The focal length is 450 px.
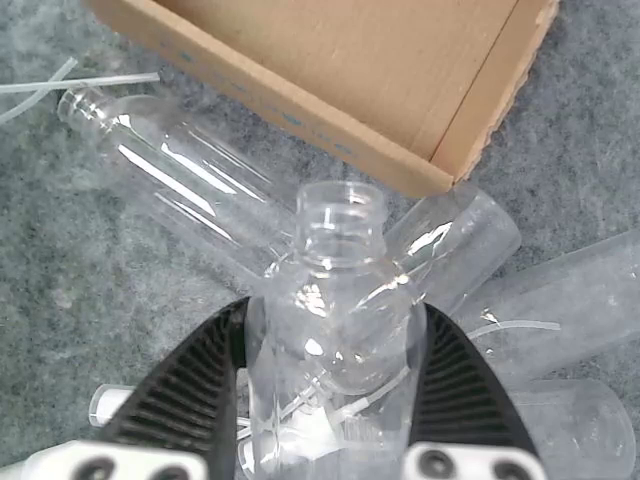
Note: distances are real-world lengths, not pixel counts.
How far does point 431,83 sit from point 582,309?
125 mm

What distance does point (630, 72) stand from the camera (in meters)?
0.210

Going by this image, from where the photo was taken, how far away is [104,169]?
203 millimetres

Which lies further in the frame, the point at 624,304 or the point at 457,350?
the point at 624,304

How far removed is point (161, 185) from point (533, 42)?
15.8 cm

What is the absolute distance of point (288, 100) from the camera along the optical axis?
157mm

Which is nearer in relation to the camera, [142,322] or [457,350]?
[457,350]

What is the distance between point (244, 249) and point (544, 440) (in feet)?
0.537

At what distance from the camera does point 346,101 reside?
0.205m

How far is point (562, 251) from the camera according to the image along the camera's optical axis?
210 millimetres

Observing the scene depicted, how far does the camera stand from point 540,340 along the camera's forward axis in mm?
209

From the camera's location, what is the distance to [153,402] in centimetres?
8.9

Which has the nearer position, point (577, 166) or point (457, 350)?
point (457, 350)

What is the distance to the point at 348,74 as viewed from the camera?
205 mm

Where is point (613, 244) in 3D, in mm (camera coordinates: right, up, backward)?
(137, -2, -210)

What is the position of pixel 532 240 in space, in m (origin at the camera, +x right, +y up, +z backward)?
(0.100, 0.000, -0.209)

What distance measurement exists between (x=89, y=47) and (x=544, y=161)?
0.693 feet
